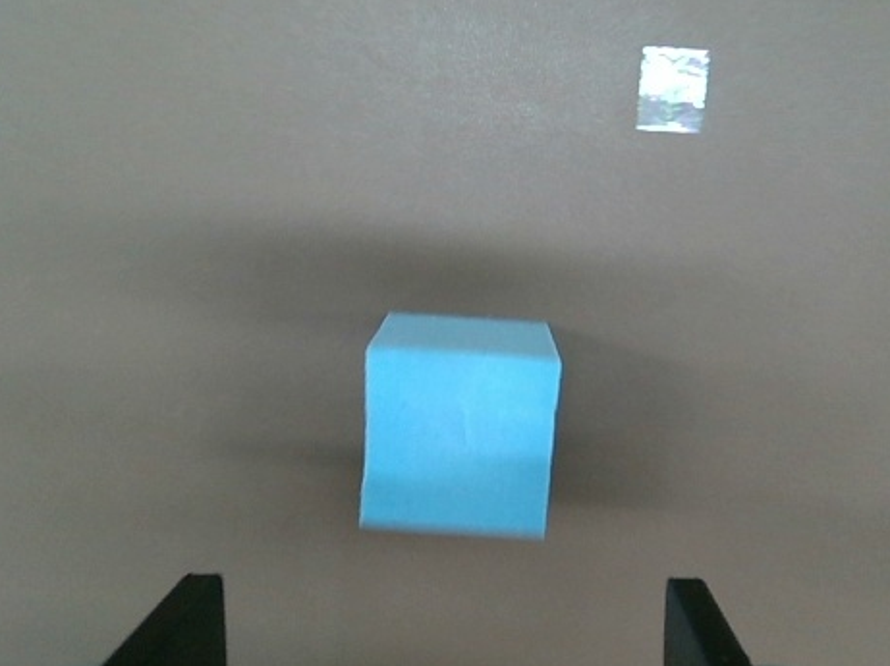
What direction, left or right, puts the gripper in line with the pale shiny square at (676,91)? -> Right, that's it.
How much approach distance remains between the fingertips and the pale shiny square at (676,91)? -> About 12.8 centimetres, forward only.
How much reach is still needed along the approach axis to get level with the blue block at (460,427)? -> I'd say 7.1 centimetres.
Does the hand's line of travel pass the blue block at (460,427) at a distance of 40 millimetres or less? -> yes
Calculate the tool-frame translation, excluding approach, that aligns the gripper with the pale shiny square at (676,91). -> Move the gripper 7.8 centimetres right and 13.3 centimetres up.
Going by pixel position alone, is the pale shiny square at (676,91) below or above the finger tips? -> The pale shiny square at (676,91) appears above the finger tips in the photo.
